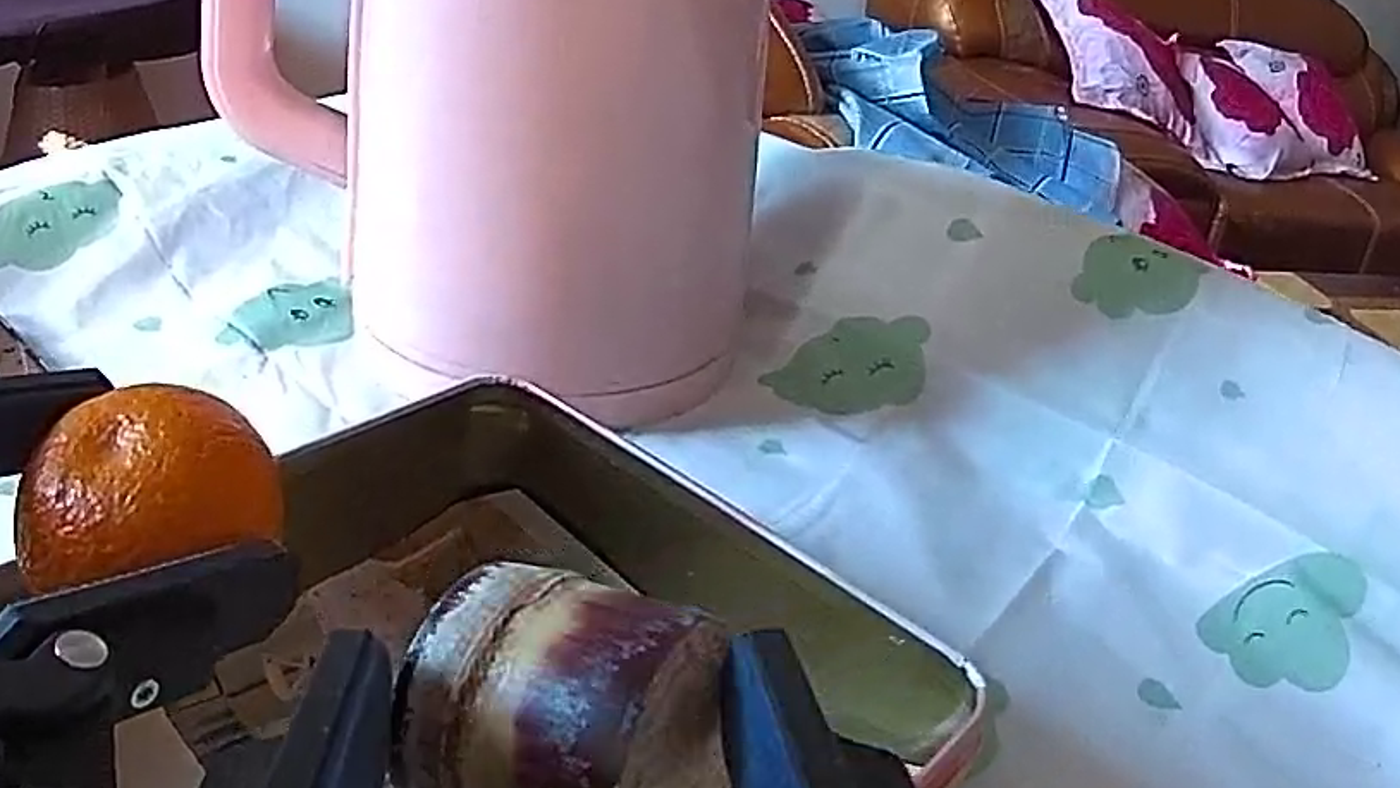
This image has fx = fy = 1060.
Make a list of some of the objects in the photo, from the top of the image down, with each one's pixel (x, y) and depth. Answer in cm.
- blue denim clothing: [872, 73]; 127.4 cm
- pink floral pillow: [1307, 93]; 223.7 cm
- brown leather armchair: [793, 98]; 117.7 cm
- pink floral pillow: [1240, 131]; 205.4 cm

